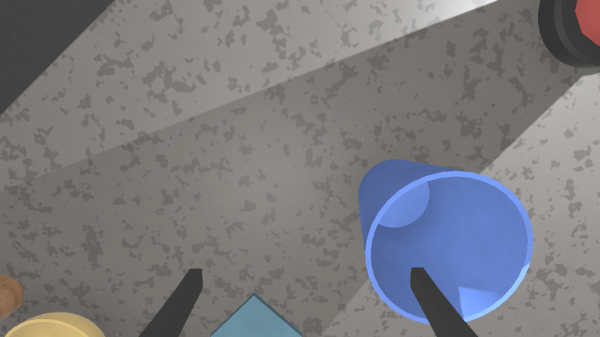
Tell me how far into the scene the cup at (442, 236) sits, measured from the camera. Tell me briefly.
9.9 inches or so.
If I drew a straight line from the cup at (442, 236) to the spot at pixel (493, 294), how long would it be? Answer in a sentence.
The distance is about 2.5 inches.
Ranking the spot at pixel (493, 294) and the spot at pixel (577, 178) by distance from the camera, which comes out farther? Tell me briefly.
Looks like the spot at pixel (577, 178).
